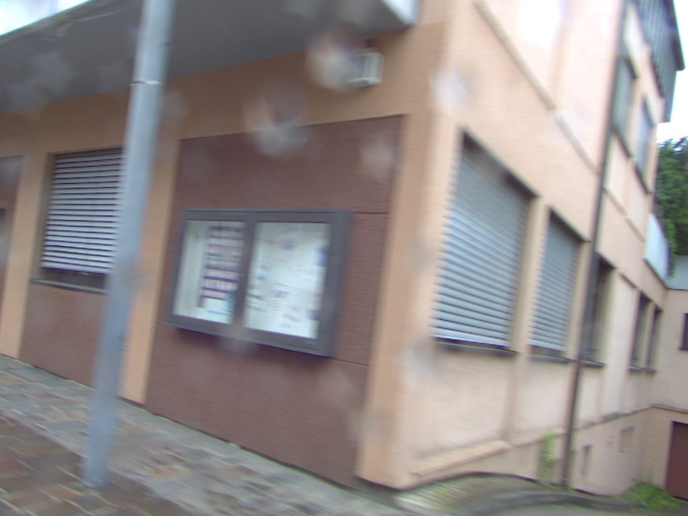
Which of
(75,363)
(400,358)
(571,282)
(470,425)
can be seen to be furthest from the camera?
(571,282)

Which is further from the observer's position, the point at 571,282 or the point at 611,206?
the point at 611,206

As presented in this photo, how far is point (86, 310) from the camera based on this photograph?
692 cm

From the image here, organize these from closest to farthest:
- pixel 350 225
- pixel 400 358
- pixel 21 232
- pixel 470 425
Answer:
pixel 400 358
pixel 350 225
pixel 470 425
pixel 21 232

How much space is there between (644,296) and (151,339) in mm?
13609

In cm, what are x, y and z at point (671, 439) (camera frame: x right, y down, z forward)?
(963, 525, 1845)

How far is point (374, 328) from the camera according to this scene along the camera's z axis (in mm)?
4801

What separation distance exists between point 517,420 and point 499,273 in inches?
70.4

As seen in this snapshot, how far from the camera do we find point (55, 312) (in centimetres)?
728

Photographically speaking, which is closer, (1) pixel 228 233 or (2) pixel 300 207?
(2) pixel 300 207

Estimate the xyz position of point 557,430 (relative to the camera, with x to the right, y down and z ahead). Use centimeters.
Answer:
(305, 243, 876)

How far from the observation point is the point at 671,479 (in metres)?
18.4

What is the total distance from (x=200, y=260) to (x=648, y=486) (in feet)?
55.2

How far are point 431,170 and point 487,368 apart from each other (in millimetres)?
2369

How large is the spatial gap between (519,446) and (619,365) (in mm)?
6954

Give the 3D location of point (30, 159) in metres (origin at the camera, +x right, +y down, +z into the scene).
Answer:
(-4.60, -1.42, 8.11)

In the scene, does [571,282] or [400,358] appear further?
[571,282]

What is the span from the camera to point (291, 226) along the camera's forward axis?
544cm

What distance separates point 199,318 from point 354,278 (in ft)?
6.29

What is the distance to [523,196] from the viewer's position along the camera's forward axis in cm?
697

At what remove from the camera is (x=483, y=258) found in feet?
19.9

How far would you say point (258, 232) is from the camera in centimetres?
539

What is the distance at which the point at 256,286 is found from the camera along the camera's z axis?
220 inches
